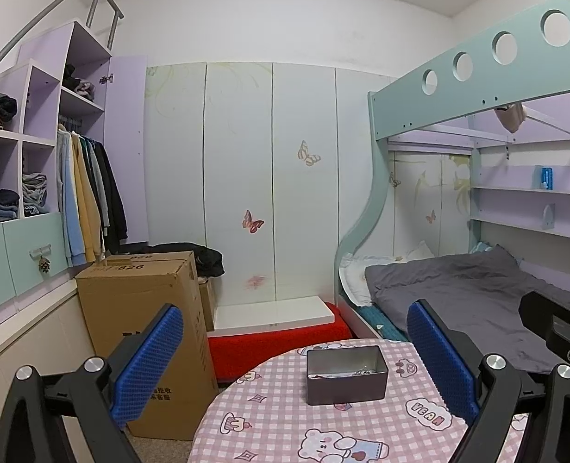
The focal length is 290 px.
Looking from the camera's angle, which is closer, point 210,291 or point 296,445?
point 296,445

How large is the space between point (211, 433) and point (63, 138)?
3.935ft

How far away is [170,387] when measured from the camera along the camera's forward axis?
94.6 centimetres

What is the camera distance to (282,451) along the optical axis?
334mm

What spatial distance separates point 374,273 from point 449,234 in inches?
31.94

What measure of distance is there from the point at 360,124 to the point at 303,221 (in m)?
0.695

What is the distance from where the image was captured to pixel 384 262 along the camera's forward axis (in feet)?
5.692

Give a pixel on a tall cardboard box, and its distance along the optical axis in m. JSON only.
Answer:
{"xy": [137, 301], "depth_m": 0.875}

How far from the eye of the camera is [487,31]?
0.607m

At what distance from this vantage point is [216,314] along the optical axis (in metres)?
1.537

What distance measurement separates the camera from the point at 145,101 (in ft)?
4.594

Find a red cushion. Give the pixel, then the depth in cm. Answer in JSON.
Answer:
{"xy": [275, 346], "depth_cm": 136.4}

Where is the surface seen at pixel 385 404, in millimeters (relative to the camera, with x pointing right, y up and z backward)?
(173, -307, -414)

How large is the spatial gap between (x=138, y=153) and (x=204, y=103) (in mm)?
468

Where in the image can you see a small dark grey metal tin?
[346, 376]

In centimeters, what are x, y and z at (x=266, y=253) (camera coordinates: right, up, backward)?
(-11.1, -13.0, -166.5)

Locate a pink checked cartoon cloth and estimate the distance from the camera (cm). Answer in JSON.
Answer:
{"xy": [294, 452], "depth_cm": 33.0}

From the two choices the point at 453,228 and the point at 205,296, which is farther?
the point at 453,228

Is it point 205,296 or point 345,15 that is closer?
point 205,296

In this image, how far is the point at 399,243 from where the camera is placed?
1.792 m

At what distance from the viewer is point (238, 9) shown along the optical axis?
1.407 meters
